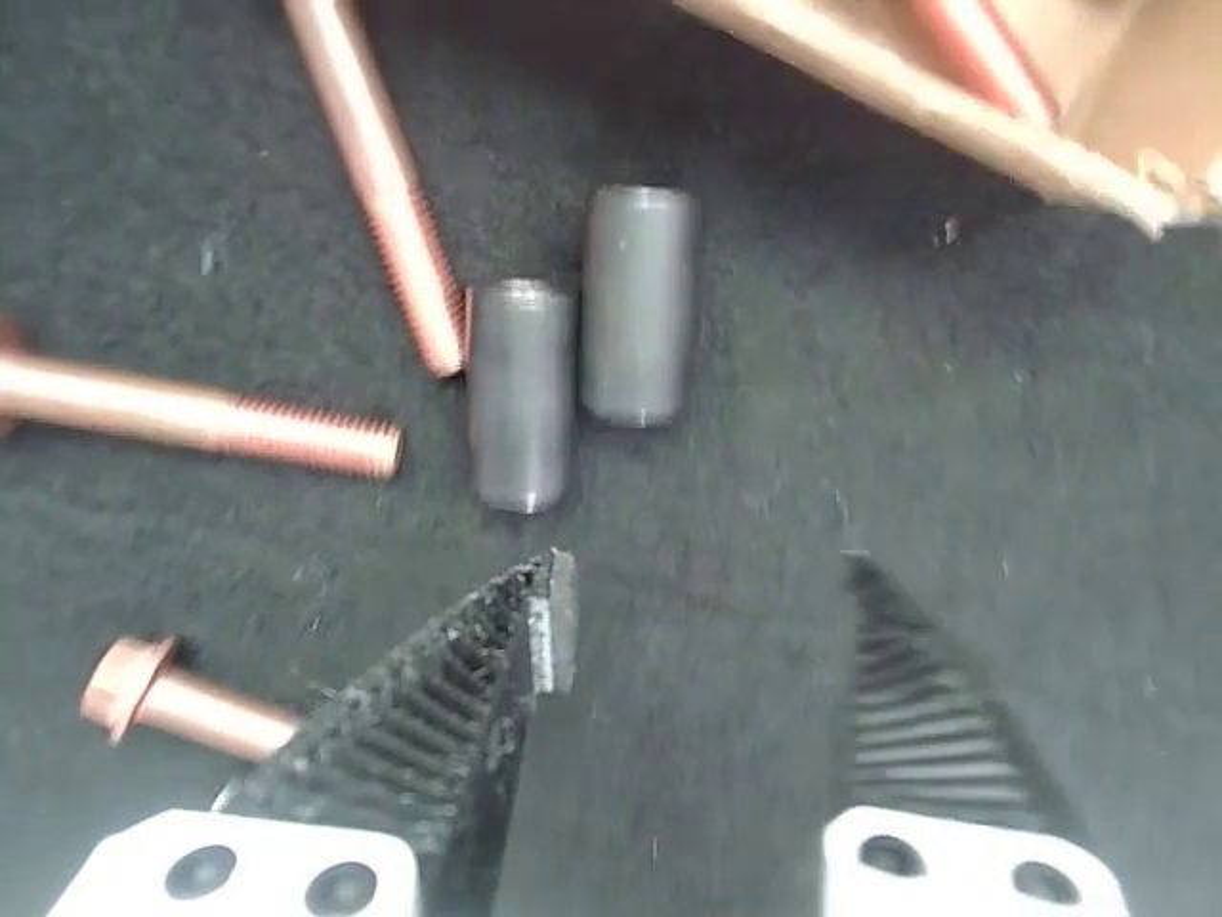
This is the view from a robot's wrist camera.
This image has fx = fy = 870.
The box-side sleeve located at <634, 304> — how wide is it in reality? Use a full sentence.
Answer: Measured across, the box-side sleeve located at <634, 304> comes to 19 millimetres.
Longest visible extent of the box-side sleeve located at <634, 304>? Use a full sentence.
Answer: At its longest, the box-side sleeve located at <634, 304> measures roughly 40 millimetres.
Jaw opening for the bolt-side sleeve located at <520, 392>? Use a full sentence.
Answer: The width across the bolt-side sleeve located at <520, 392> works out to 18 millimetres.
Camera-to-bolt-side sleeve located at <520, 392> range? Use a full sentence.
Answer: The image puts the bolt-side sleeve located at <520, 392> at a depth of 143 millimetres.
